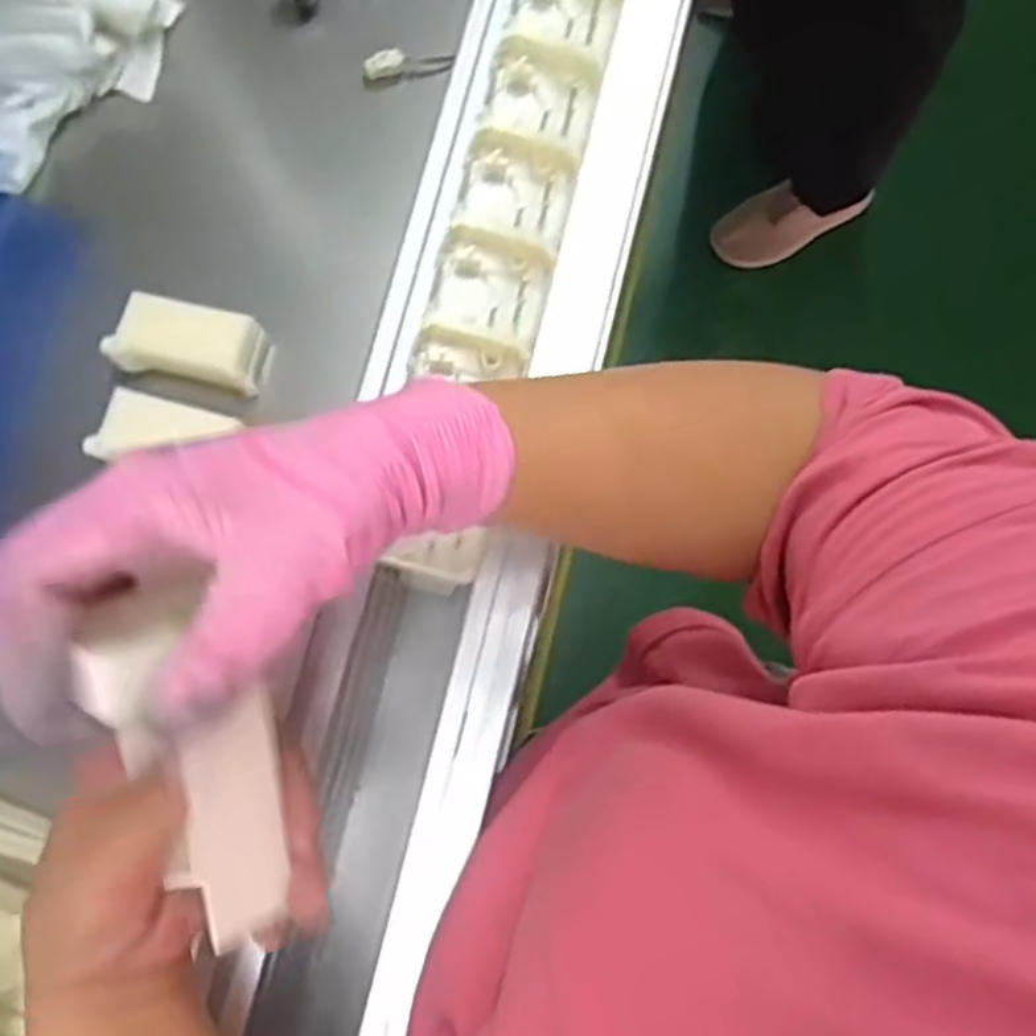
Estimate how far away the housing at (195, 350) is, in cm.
53.3
